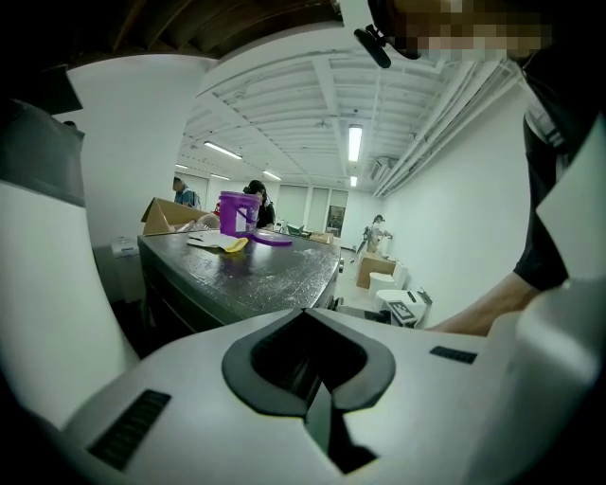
The camera is separated from the point at <183, 215> by 3.1 feet.
The real-world distance between the point at <183, 215> and the point at <286, 191> is approximately 14.2 feet.
The estimated distance from the point at <418, 309> to the point at <353, 229> is 11.7 feet.
The distance separating the point at <302, 195> and the point at <340, 161> is roughly 5.7 feet.
Comparing the point at <418, 309> with the point at <286, 191>, the object at greater depth is the point at <286, 191>.
From the viewpoint of this photo, the point at <302, 195> is 16.0 feet away.
